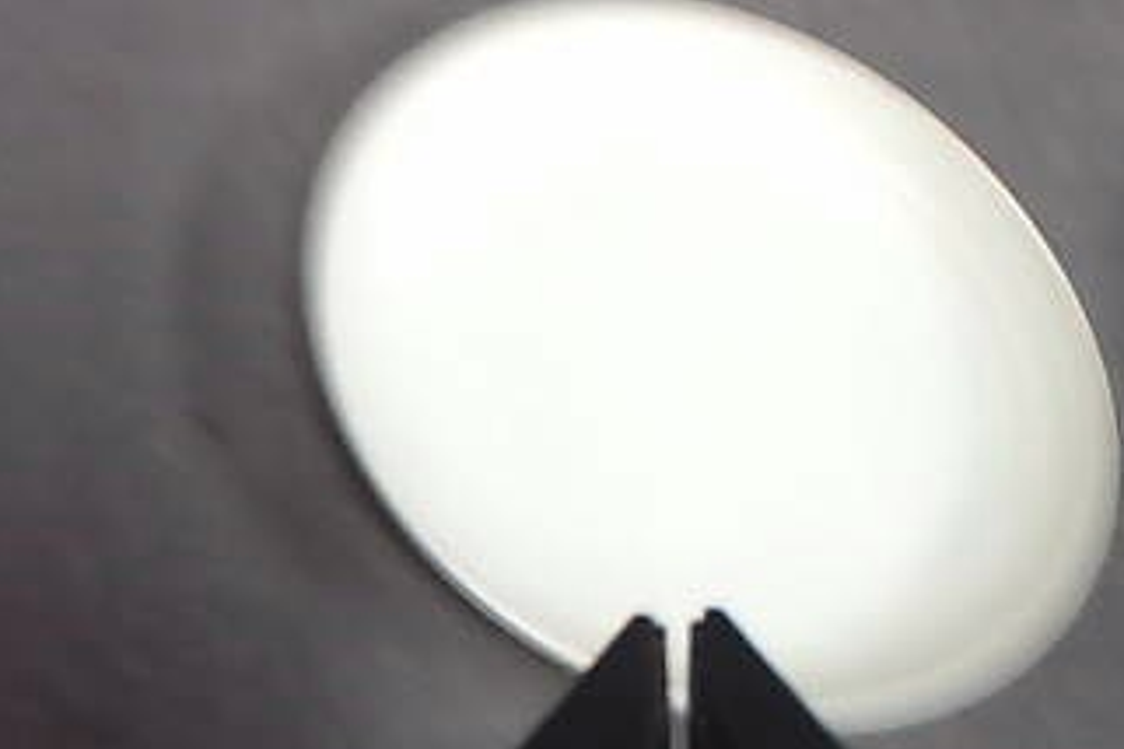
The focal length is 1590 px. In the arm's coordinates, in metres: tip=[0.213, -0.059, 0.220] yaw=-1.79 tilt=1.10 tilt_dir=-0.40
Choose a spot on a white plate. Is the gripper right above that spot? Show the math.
White plate: at (709, 348)
Going straight down, the gripper lands: below the picture
Offset right in the picture ≈ 0.071 m
Offset up in the picture ≈ 0.190 m
Picture right, in the arm's axes = (cos(yaw), sin(yaw)) = (cos(-1.79), sin(-1.79)) = (-0.217, -0.976)
Picture up, in the arm's axes = (-sin(yaw), cos(yaw)) = (0.976, -0.217)
Move = offset right × picture right + offset up × picture up = 0.071 × (-0.217, -0.976) + 0.190 × (0.976, -0.217) = (0.170, -0.111) m
Target = tip + move = (0.213, -0.059) + (0.170, -0.111) = (0.383, -0.170) m
Distance to move = √(0.170² + (-0.111)²) = 0.203 m
Lined up (within 0.02 m)? 0.203 ≥ 0.02, so no
